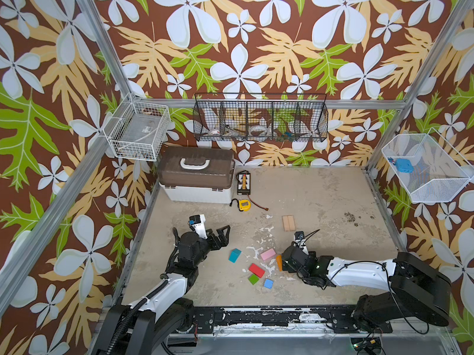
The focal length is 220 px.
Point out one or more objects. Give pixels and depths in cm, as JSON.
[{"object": "black base rail", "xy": [201, 319], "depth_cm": 75.2}, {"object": "brown lid tool box", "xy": [185, 174], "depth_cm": 91.6}, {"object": "blue block", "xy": [269, 283], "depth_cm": 83.1}, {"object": "yellow tape measure", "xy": [244, 205], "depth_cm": 104.4}, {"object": "black wire basket", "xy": [247, 117], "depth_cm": 98.6}, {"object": "black orange battery charger", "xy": [243, 179], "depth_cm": 115.1}]
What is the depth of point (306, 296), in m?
0.812
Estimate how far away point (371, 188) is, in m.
1.171
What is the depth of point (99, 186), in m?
0.764
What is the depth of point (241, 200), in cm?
107.7
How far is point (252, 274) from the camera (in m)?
0.861
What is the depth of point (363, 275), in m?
0.518
